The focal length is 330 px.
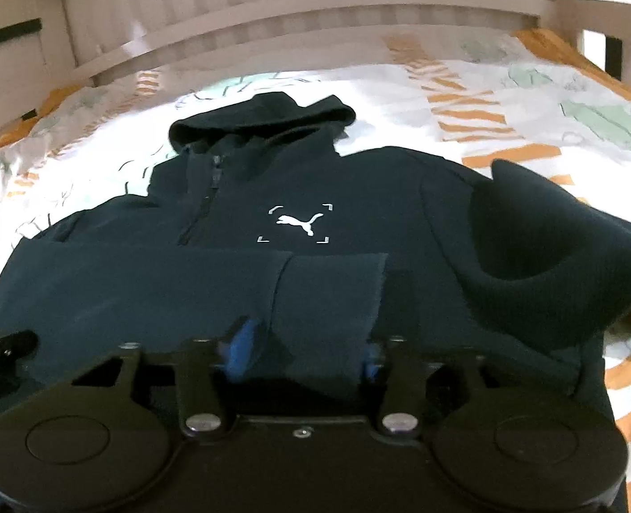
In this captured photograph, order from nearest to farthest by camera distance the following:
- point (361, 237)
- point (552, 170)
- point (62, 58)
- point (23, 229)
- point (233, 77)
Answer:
point (361, 237), point (552, 170), point (23, 229), point (233, 77), point (62, 58)

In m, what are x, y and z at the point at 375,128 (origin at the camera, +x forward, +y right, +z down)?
(0.383, 0.074, -0.156)

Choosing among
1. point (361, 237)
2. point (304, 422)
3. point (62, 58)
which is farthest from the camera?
point (62, 58)

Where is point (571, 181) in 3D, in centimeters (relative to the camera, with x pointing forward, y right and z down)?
(23.1, 23.3, -6.7)

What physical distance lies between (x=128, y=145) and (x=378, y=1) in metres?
0.847

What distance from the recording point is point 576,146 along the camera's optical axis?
27.2 cm

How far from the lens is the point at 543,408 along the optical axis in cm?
5.3

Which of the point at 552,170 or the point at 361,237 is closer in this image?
the point at 361,237

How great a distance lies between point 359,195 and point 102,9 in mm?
1380

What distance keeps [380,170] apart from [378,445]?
0.781 feet

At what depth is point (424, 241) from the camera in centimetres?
19.6

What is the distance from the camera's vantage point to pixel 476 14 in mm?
779

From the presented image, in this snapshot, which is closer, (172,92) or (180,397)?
(180,397)

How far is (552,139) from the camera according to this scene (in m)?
0.298

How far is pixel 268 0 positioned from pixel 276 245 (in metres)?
1.018

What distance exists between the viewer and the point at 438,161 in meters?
0.260

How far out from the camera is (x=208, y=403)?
62mm

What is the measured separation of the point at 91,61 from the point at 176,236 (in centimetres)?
128.8

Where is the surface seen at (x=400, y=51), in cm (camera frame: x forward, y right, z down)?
(73.7, 22.8, -53.4)

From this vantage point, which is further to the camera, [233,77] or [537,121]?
[233,77]

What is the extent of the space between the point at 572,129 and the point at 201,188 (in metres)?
0.457

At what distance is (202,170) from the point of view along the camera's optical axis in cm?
31.0

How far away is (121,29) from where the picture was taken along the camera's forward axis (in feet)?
2.925
